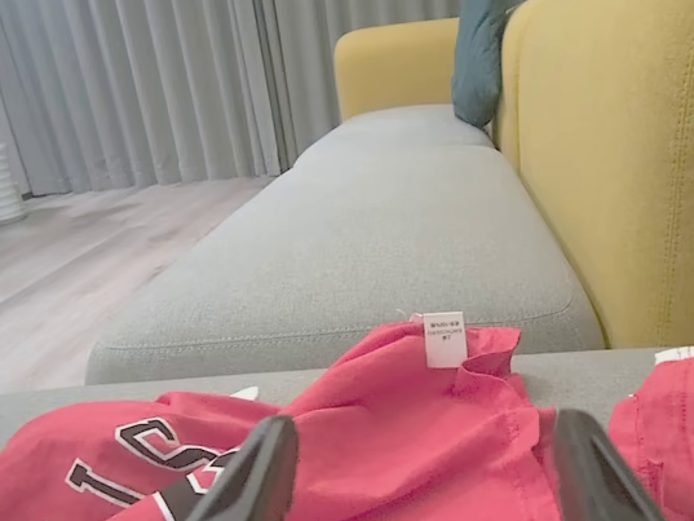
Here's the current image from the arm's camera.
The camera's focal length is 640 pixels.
The nearer to the camera, of the spot at pixel (225, 326) and the spot at pixel (0, 27), is the spot at pixel (225, 326).
The nearer to the camera, of the spot at pixel (353, 182) and the spot at pixel (226, 305), is the spot at pixel (226, 305).
The nearer to the camera, of the spot at pixel (540, 141) and the spot at pixel (164, 213), is the spot at pixel (540, 141).
The spot at pixel (98, 114) sits 4.02 m from the camera.
